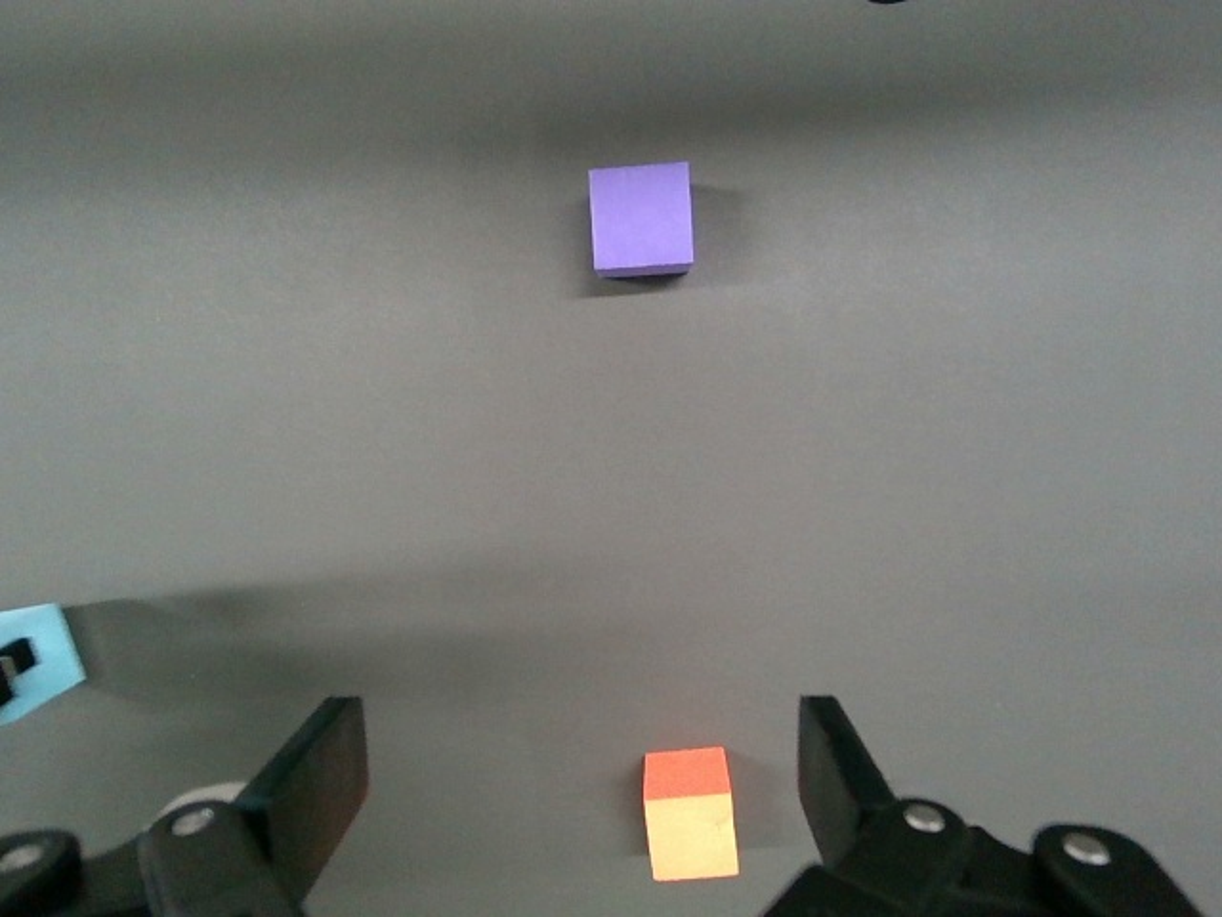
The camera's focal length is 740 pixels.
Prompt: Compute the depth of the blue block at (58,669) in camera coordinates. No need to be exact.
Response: approximately 54 cm

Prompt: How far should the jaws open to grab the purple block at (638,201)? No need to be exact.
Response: approximately 6 cm

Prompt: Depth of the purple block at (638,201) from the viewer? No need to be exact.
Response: approximately 45 cm

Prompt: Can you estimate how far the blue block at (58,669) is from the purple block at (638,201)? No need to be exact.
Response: approximately 54 cm

